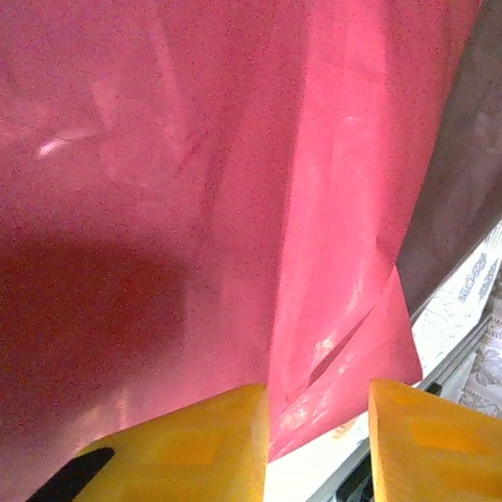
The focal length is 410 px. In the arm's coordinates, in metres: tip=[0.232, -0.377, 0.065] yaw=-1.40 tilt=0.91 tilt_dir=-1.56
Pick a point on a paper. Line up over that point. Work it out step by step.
Paper: at (179, 157)
Where the gripper would land: (189, 319)
Offset right in the image ≈ 0.007 m, after correcting for the viewing angle (in raw pixels, the point is left of the landing spot)
Offset up in the image ≈ 0.046 m
Image right, in the arm's axes = (cos(yaw), sin(yaw)) = (cos(-1.40), sin(-1.40)) = (0.170, -0.985)
Image up, in the arm's axes = (-sin(yaw), cos(yaw)) = (0.985, 0.170)
Move = offset right * image right + offset up * image up = 0.007 * (0.170, -0.985) + 0.046 * (0.985, 0.170) = (0.046, 0.001) m
New position = tip + move = (0.232, -0.377) + (0.046, 0.001) = (0.278, -0.376) m
Length of the move = sqrt(0.046^2 + 0.001^2) = 0.046 m
Lined up to begin with (within 0.02 m)? 0.046 >= 0.02, so no
